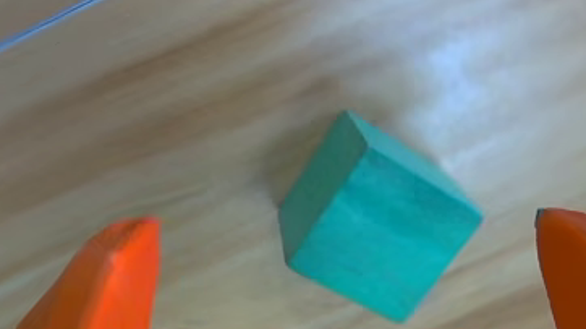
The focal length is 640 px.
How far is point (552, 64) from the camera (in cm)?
20.2
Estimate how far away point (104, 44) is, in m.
0.186
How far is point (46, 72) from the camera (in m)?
0.187
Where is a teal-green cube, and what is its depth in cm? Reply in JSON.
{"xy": [373, 221], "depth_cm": 17.1}
